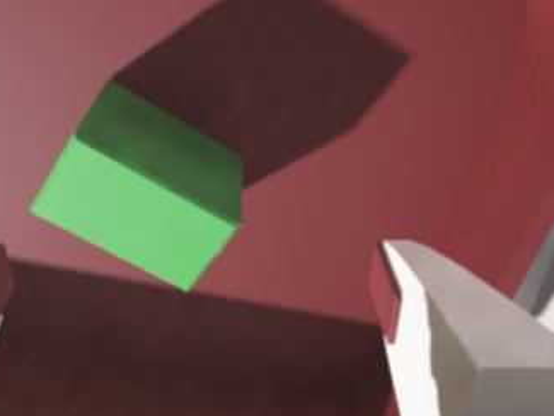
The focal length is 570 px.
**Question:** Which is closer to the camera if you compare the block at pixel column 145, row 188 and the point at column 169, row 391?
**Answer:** the block at pixel column 145, row 188

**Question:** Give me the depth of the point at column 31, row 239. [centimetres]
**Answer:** 23.1 cm

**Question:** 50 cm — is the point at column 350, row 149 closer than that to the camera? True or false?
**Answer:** true

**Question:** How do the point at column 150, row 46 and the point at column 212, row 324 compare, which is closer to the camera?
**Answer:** the point at column 150, row 46

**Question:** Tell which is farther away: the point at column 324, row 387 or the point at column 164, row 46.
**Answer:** the point at column 324, row 387

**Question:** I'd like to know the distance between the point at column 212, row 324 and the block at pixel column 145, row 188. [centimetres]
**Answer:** 11.0 cm

